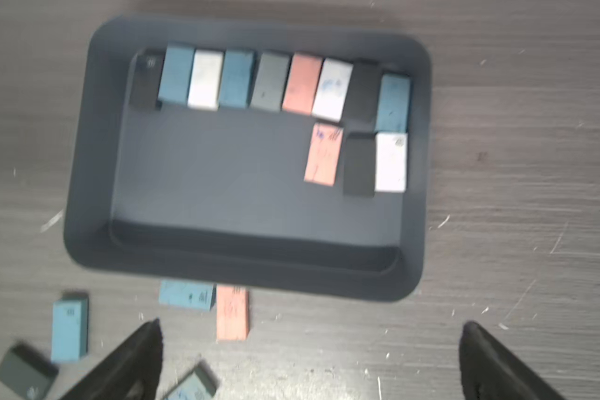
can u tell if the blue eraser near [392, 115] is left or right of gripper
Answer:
right
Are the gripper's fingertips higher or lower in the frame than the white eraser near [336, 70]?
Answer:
lower
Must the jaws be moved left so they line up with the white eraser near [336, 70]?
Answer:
nope
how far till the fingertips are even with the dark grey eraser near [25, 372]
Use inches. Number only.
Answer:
4
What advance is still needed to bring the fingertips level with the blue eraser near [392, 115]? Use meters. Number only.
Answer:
0.19
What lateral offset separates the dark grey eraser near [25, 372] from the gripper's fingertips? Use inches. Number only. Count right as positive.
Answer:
-10
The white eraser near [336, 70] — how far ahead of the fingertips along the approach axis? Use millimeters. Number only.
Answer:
205
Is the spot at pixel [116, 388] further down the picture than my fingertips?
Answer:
yep
